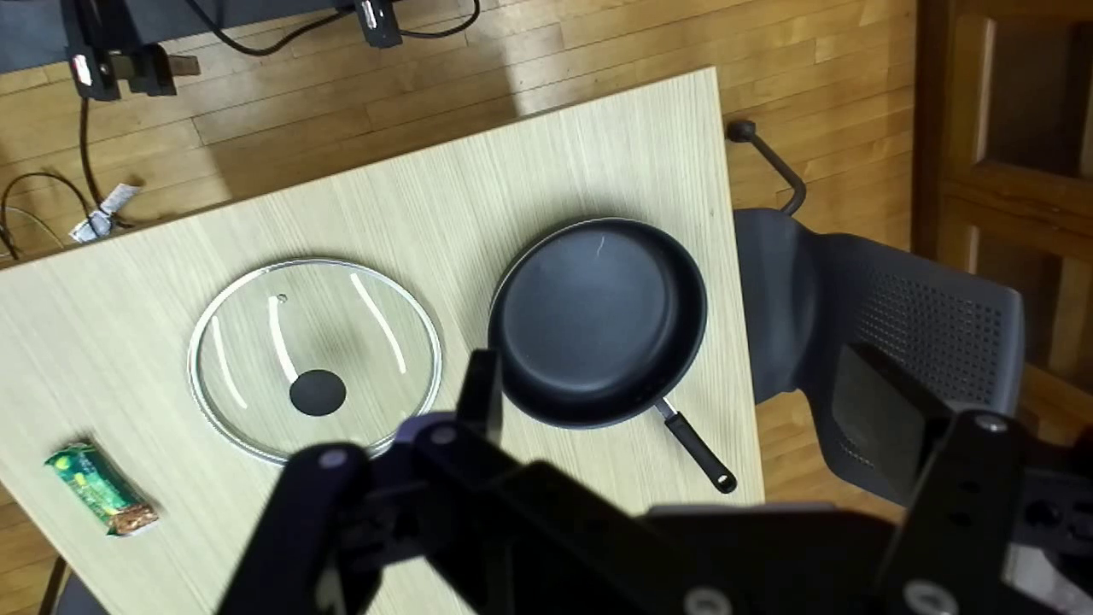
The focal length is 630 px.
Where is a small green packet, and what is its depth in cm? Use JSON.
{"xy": [102, 489], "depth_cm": 70.8}
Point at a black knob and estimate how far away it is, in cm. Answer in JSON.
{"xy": [318, 393], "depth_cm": 67.5}
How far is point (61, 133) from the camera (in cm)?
122.3
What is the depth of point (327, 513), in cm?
9.5
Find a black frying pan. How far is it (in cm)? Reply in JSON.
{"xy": [589, 312], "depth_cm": 80.6}
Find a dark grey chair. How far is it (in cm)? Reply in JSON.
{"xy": [863, 289], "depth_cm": 103.6}
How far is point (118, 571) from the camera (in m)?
0.779
